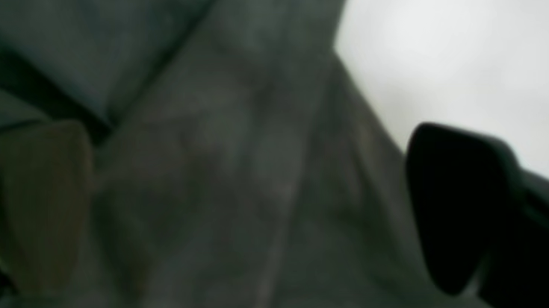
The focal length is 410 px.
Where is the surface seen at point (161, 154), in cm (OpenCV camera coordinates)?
(-2.9, 0.0, 10.3)

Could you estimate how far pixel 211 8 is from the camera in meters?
0.109

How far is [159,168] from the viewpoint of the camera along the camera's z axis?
0.337ft

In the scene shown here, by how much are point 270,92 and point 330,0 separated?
0.104 feet

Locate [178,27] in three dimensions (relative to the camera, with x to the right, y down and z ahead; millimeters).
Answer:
(-26, -35, 112)

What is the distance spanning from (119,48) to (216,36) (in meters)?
0.027

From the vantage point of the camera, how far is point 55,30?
10.7 cm

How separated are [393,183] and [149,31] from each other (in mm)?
76

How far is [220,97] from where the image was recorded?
0.105 meters

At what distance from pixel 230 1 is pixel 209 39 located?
1.1 centimetres

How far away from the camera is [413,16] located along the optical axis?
5.29 inches

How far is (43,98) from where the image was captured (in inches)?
4.35

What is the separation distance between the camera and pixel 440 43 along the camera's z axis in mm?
134

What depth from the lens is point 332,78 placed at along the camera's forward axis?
0.355 ft

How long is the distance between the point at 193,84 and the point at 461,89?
0.085 metres

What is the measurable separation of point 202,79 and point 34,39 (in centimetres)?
4.7

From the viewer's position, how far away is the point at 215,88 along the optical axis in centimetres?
10.5

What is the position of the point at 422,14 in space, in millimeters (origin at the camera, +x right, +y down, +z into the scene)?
(46, -44, 134)
